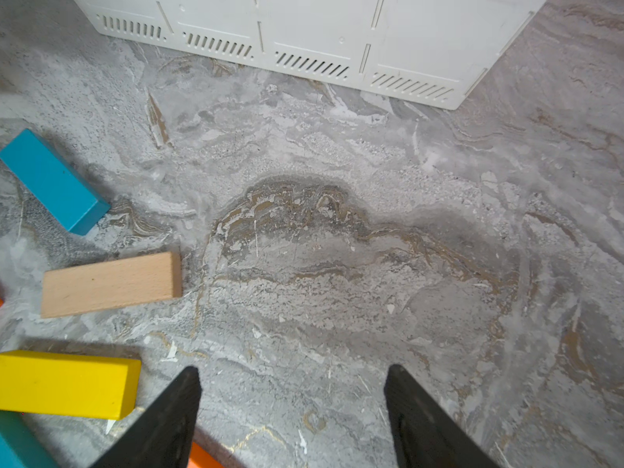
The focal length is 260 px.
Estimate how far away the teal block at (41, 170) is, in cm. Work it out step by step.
Real span ≈ 9.4 cm
Edges: (12, 140), (94, 224)
Span in pixels = sqrt((94 - 12)^2 + (224 - 140)^2) = 117 px
Distance = focal length * real span / span in pixels = 260 * 9.4 / 117 = 20.9 cm
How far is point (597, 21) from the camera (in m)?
0.239
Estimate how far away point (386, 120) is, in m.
0.221
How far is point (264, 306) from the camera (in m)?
0.190
